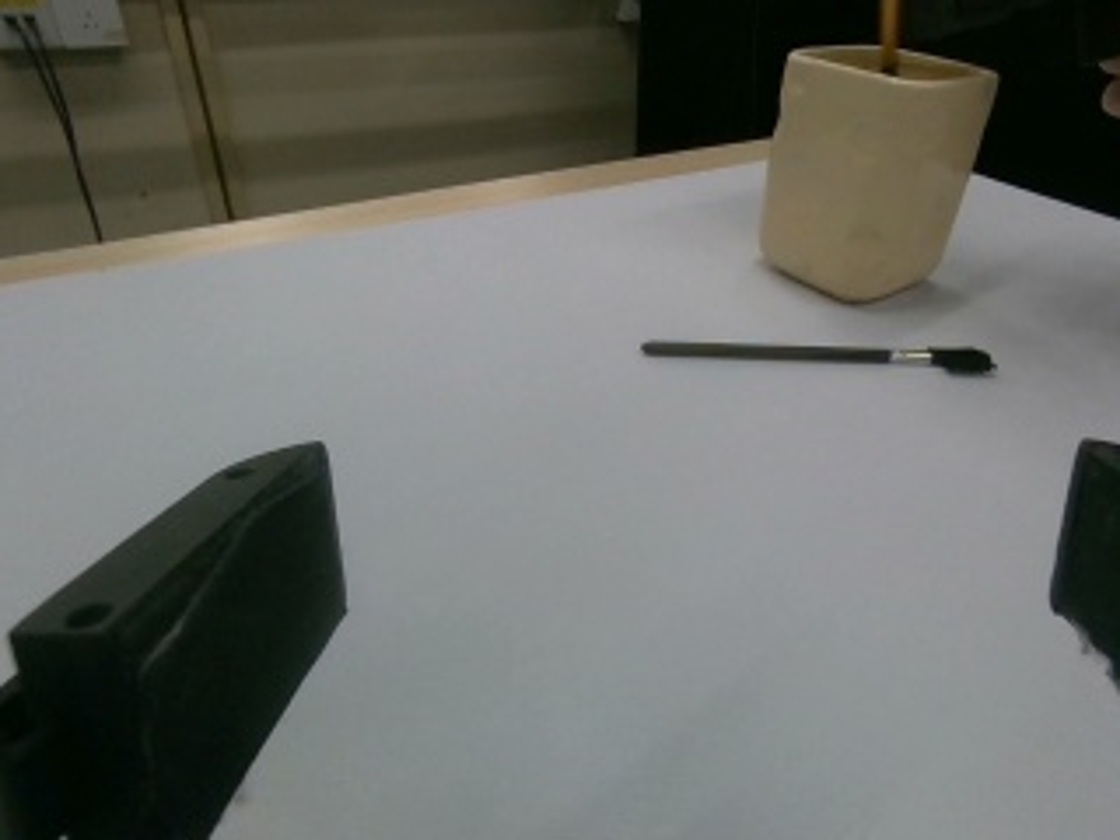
teleop here, will the cup located at [880, 131] fit between the pads at 17 centimeters open? True or false?

true

the depth at the cup located at [880, 131], in centimeters?

That's 34 centimeters.

